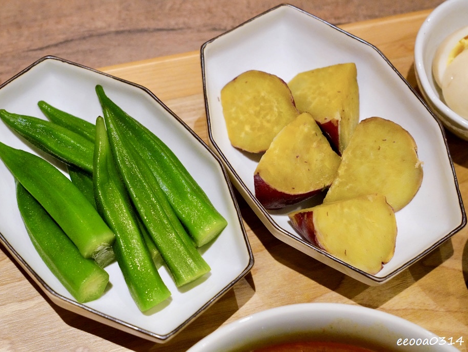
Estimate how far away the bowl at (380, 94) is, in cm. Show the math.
Opposite edges: (243, 23), (419, 260)
Real size ≈ 15.8 cm
Size in the image = √((419 − 243)² + (260 − 23)²) = 295 px
Focal length ≈ 850 px
Distance from the camera = focal length × real size / size in the image = 850 × 15.8 / 295 = 45.5 cm
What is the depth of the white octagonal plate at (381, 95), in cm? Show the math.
Opposite edges: (240, 24), (417, 261)
Real size ≈ 15.7 cm
Size in the image = √((417 − 240)² + (261 − 24)²) = 296 px
Distance from the camera = focal length × real size / size in the image = 850 × 15.7 / 296 = 45.1 cm
